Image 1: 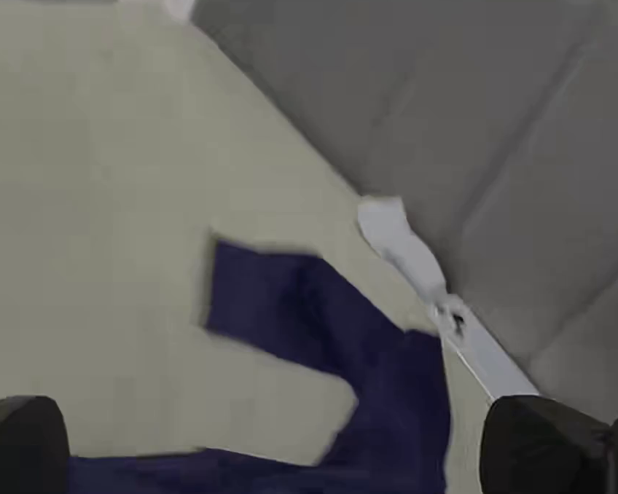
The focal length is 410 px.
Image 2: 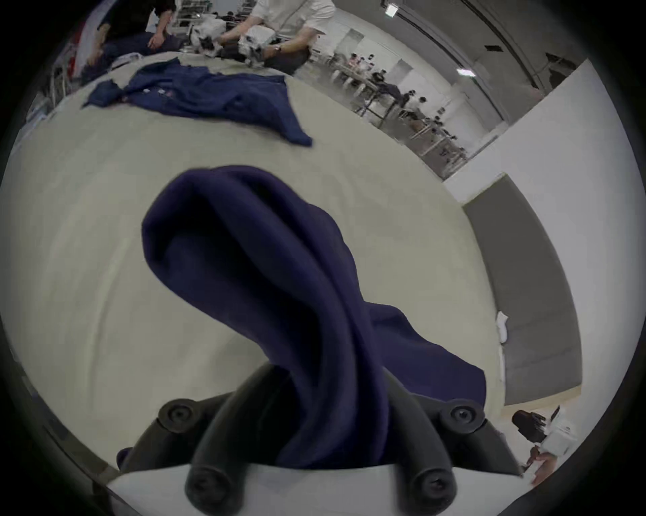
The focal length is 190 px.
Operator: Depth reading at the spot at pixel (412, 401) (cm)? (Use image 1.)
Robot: 32.2 centimetres
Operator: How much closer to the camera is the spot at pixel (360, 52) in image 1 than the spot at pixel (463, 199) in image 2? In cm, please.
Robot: 60.5 centimetres
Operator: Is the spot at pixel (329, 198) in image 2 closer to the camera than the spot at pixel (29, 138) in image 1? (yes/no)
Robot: yes
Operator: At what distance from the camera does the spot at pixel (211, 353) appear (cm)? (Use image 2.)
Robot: 13.8 centimetres
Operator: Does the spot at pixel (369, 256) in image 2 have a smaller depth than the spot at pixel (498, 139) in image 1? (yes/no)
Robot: yes
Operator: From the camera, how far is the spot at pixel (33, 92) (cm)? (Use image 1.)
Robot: 40.3 centimetres
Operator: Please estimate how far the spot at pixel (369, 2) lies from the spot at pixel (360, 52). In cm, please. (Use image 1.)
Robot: 7.2 centimetres
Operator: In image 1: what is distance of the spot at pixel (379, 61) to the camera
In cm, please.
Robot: 50.1 centimetres
